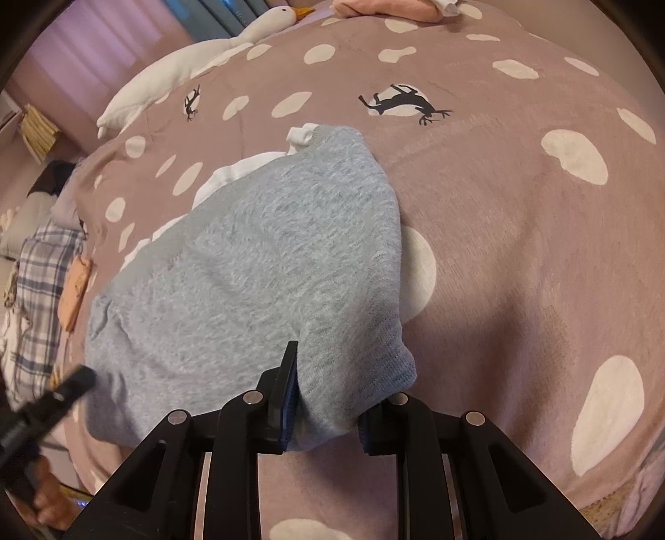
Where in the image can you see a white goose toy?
(200, 59)

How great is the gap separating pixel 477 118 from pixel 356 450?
9.90 inches

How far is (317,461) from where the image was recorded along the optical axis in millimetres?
106

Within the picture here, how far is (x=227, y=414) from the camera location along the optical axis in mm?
67

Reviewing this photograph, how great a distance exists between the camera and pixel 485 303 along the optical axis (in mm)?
106

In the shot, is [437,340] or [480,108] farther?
[480,108]

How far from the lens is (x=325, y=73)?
0.303 meters

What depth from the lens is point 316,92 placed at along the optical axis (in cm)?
28.1

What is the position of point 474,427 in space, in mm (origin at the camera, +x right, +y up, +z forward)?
(42, -42, 58)

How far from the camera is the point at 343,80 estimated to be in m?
0.268

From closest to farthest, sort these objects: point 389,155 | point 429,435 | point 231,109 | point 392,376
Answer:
point 429,435 → point 392,376 → point 389,155 → point 231,109

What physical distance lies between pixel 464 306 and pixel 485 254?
0.031m

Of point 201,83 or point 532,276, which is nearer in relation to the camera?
point 532,276

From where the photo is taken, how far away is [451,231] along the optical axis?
12.9 cm

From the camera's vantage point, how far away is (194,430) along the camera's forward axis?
0.206 ft

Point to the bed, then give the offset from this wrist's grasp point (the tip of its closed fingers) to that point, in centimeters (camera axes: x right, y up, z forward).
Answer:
(520,208), offset (11.0, 8.1, -1.4)

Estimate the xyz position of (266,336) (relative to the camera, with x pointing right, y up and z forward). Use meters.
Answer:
(-0.035, -0.028, 0.131)

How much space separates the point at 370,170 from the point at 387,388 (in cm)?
12.0

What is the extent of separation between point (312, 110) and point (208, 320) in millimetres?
262
